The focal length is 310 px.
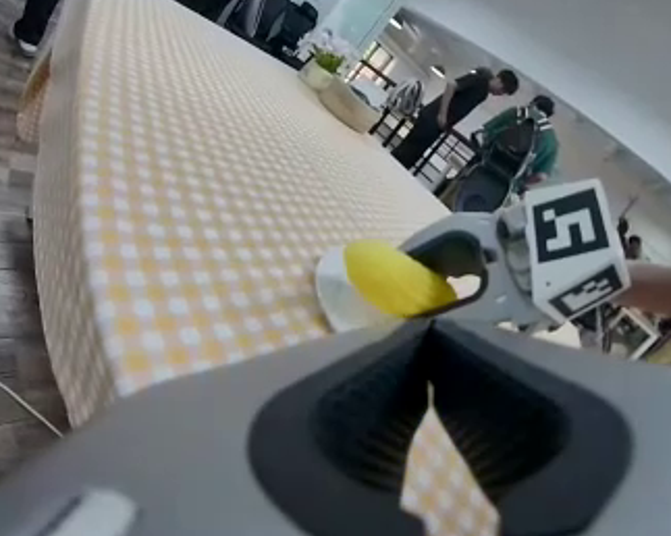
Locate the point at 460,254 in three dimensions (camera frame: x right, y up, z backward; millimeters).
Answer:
(117, 9, -289)

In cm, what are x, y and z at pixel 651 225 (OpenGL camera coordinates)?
(526.4, 29.9, -368.5)

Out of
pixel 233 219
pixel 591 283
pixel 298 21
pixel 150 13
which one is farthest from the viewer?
pixel 298 21

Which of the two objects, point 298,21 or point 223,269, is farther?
point 298,21

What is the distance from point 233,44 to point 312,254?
70.2 centimetres

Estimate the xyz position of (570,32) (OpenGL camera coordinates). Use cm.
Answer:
(277.8, 272.4, -232.3)

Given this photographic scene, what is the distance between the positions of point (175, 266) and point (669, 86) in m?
4.46

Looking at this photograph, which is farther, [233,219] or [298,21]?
[298,21]

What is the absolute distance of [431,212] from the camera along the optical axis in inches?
27.57

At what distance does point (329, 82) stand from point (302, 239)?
2.524 feet

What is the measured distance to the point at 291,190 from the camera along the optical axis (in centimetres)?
37.6

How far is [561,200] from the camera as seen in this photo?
0.18 meters

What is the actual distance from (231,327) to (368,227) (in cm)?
26.6

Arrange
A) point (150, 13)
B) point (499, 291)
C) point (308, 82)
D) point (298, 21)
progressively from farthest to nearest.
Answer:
point (298, 21)
point (308, 82)
point (150, 13)
point (499, 291)

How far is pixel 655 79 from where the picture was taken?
1879mm

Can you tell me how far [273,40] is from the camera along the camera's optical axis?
9.692 ft

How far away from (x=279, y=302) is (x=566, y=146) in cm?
566.6

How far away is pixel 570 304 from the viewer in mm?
187

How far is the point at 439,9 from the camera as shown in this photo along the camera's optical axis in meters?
3.29

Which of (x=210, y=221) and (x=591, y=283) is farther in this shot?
(x=210, y=221)

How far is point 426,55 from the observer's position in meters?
4.61

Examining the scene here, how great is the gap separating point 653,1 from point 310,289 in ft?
14.33

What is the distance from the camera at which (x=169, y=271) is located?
0.21m
